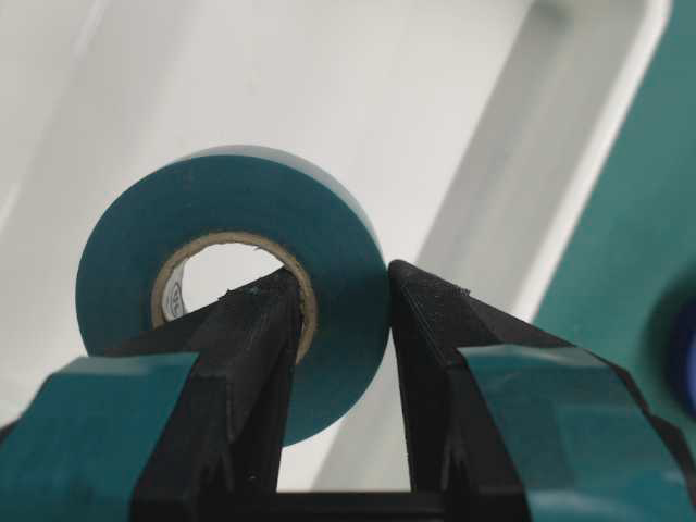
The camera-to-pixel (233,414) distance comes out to 3.8 inches.
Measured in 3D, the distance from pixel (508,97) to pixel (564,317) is 3.8 inches.
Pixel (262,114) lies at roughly 10.9 inches from the camera.
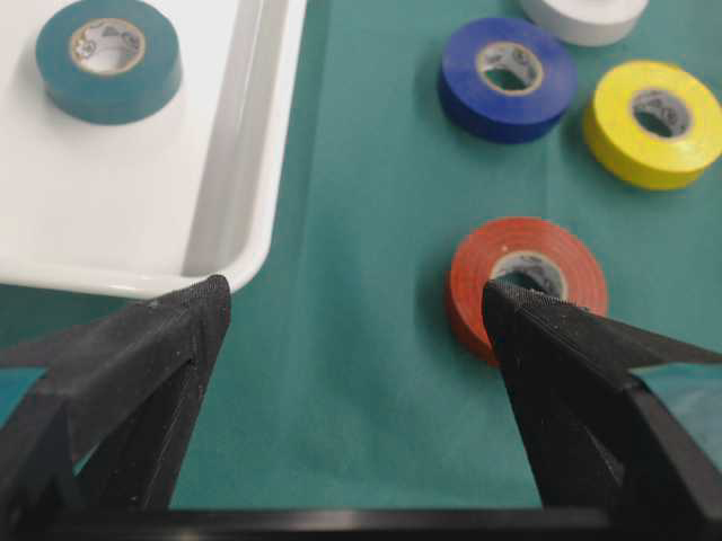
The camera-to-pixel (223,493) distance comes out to 11.7 inches.
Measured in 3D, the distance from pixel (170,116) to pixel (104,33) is 2.3 inches.
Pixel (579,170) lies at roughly 15.3 inches from the camera.
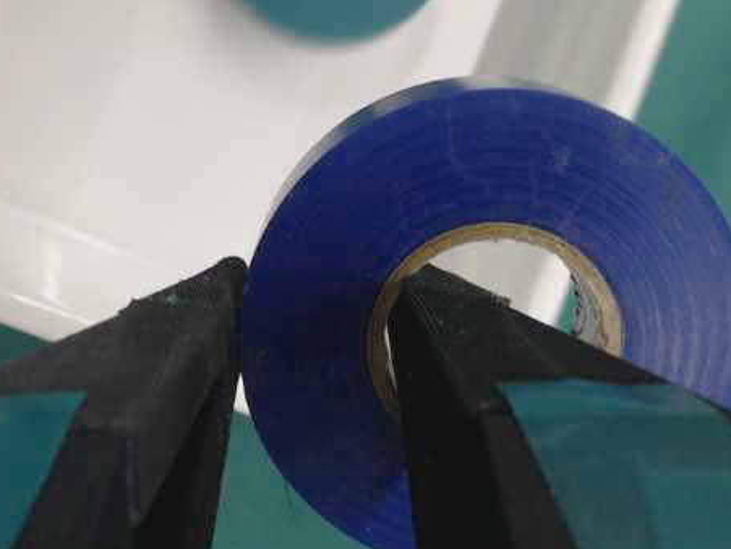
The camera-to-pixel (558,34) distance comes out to 12.5 inches.
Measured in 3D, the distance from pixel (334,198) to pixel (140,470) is 2.4 inches.
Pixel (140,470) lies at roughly 3.6 inches from the camera.
